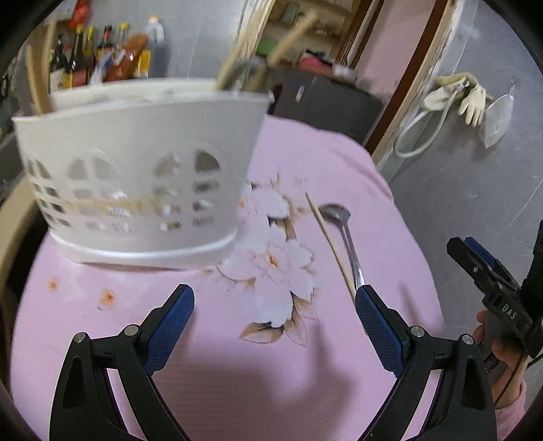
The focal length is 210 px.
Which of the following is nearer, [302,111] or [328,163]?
[328,163]

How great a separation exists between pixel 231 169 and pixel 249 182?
5.40 inches

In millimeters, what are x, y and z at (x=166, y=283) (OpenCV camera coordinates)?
(-80, 41, 140)

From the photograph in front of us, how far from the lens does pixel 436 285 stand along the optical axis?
608 millimetres

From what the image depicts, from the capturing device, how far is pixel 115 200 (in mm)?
91

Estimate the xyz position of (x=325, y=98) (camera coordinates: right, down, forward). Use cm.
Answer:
(29.2, -71.6, 95.3)

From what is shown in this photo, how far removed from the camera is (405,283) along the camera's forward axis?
21.5 cm

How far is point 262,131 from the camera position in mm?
354

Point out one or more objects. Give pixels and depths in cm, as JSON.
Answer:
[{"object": "single wooden chopstick", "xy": [329, 241], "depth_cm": 22.4}, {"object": "metal spoon", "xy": [343, 231], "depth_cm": 24.3}, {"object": "white utensil holder", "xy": [136, 170], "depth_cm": 8.3}]

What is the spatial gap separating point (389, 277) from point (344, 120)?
45.27 inches

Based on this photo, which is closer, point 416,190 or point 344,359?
point 344,359

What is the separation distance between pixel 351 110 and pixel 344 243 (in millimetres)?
1133

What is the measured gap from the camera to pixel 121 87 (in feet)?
0.320

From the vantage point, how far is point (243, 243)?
0.613 feet

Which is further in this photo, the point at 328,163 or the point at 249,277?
the point at 328,163

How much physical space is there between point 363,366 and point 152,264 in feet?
0.626

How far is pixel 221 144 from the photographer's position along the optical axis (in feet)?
0.313

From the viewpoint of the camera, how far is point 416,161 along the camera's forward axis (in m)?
0.766
